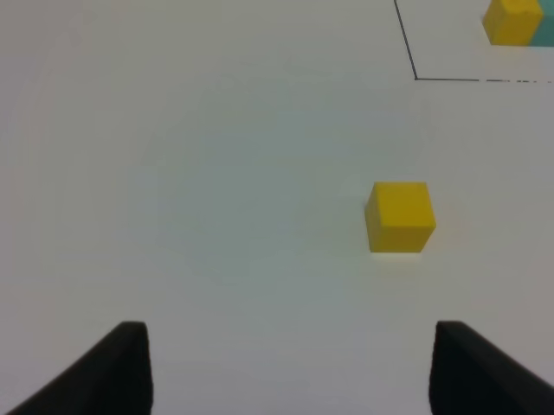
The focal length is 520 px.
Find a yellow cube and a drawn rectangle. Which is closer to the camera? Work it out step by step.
Yellow cube: pixel (400, 216), depth ≈ 36.8 cm
Drawn rectangle: pixel (416, 79), depth ≈ 51.3 cm
Depths: 36.8 < 51.3
Answer: yellow cube
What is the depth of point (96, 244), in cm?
37.2
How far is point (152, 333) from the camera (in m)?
0.335
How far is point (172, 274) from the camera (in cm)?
36.2
